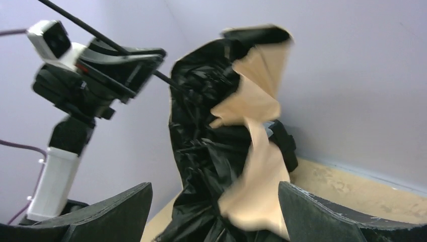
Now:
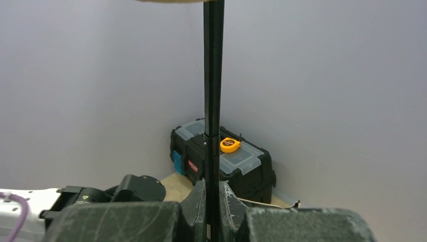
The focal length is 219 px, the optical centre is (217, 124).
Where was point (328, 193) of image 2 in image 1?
[344, 142]
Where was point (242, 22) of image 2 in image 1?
[220, 12]
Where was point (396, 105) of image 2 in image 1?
[367, 42]
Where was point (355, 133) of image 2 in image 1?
[344, 79]
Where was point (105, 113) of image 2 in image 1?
[137, 128]
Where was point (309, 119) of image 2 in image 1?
[303, 80]
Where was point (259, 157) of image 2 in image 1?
[269, 127]
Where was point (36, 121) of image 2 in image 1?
[90, 149]
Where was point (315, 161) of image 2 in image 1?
[322, 116]
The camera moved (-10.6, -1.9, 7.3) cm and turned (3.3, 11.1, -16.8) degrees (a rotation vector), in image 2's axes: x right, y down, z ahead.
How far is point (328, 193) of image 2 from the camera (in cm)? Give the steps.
Same point in image 1: (344, 142)
Lens distortion: small
With the camera's turn undone = (344, 142) rotated by (-3.3, -11.1, 16.8) degrees = (283, 180)
Disparity in x = 283 - 328 = -45 px
Pixels from centre = 283 - 217 = 66 px
Depth = (focal length × move right - pixels from centre × move ahead) / disparity = (219 × (-10.6) - 66 × 7.3) / (-45) = (-2321.4 - 481.8) / (-45) = -2803.2 / (-45) = 62.3 cm
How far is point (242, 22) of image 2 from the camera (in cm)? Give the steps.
Same point in image 1: (220, 12)
Lens distortion: small
With the camera's turn undone = (220, 12) rotated by (-3.3, -11.1, 16.8) degrees = (208, 27)
Disparity in x = 208 - 242 = -34 px
Pixels from centre = 208 - 217 = -9 px
Depth = (focal length × move right - pixels from centre × move ahead) / disparity = (219 × (-10.6) - (-9) × 7.3) / (-34) = (-2321.4 - (-65.7)) / (-34) = -2255.7 / (-34) = 66.3 cm
